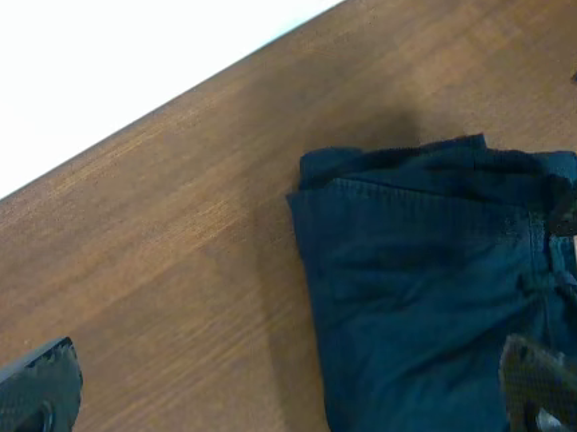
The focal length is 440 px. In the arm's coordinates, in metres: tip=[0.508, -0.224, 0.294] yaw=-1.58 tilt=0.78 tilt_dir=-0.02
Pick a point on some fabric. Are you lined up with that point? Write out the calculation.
Fabric: at (442, 273)
Spot straight below the gripper: (287, 353)
Gap right in the picture ~ 0.116 m
Gap up in the picture ~ 0.059 m
Picture right, in the arm's axes = (cos(yaw), sin(yaw)) = (cos(-1.58), sin(-1.58)) = (-0.009, -1.000)
Picture up, in the arm's axes = (-sin(yaw), cos(yaw)) = (1.000, -0.009)
Move = gap right * picture right + gap up * picture up = 0.116 * (-0.009, -1.000) + 0.059 * (1.000, -0.009) = (0.058, -0.117) m
New position = tip + move = (0.508, -0.224) + (0.058, -0.117) = (0.566, -0.341) m
Length of the move = sqrt(0.058**2 + (-0.117)**2) = 0.131 m
Lined up (within 0.02 m)? 0.131 >= 0.02, so no
